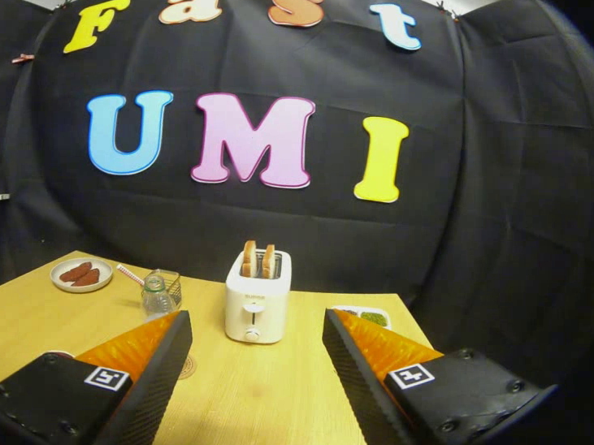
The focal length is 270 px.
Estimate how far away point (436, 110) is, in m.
0.685
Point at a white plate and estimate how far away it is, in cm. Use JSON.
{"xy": [67, 265], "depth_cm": 65.9}
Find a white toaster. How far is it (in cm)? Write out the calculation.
Position in the image: (257, 295)
Endpoints: (226, 295), (288, 297)
Size in pixels = √((288 - 226)² + (297 - 295)²) = 62 px
True size ≈ 10.9 cm
Depth = focal length · true size / size in pixels = 270 · 10.9 / 62 = 47.5 cm
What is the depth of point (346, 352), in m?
0.096
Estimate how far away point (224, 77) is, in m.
0.711
